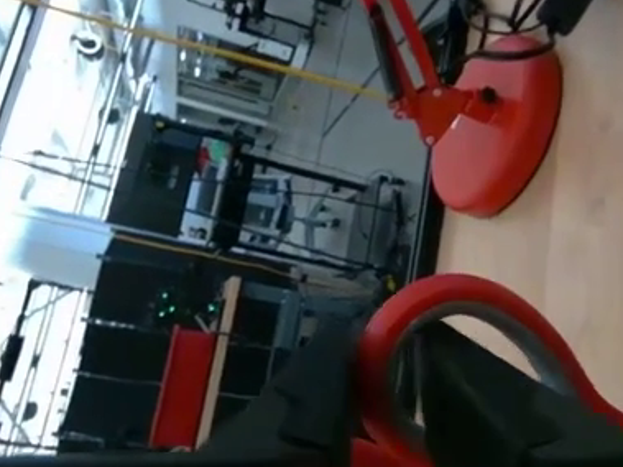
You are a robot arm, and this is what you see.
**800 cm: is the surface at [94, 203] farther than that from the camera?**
no

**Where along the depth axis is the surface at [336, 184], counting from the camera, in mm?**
The surface at [336, 184] sits about 3094 mm away.

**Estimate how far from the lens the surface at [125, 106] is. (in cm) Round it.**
I'd say 389 cm.

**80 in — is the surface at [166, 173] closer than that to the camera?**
no

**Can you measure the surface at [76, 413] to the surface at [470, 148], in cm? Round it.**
Roughly 312 cm in a straight line.

